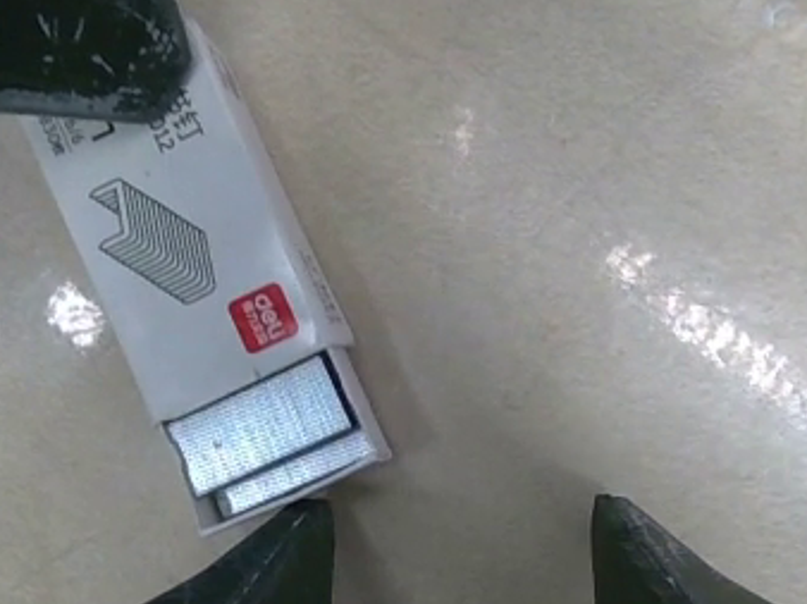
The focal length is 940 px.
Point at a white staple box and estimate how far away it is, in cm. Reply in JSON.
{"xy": [196, 273], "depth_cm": 13.8}
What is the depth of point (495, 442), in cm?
15.3
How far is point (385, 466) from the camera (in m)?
0.155
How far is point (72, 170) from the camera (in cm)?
14.0
